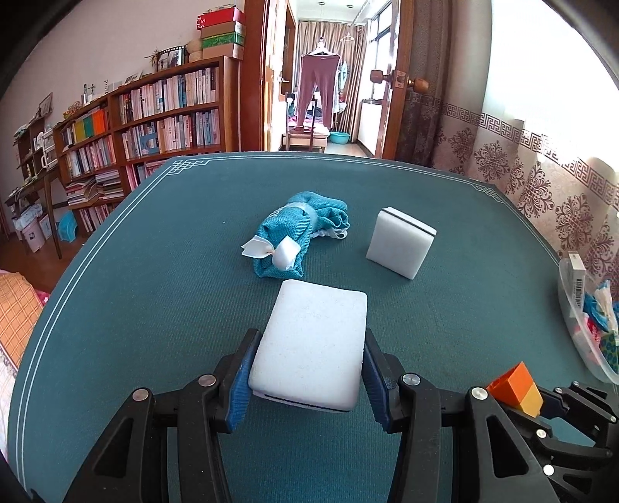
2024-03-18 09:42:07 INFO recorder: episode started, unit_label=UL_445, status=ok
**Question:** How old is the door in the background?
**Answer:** Can't tell from the photo

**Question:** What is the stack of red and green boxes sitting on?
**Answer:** On top of the bookshelf

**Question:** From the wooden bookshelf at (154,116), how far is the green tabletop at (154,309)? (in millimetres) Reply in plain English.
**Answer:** About 1422mm apart.

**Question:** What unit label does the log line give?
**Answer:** The unit label in the log is UL_445.

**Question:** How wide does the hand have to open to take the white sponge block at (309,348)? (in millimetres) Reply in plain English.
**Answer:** It measures about 45mm.

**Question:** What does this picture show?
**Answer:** A black gripper is at a white block on a dark green table, with a rolled teal cloth, another white block and an orange block nearby, and bookshelves and an open door behind.

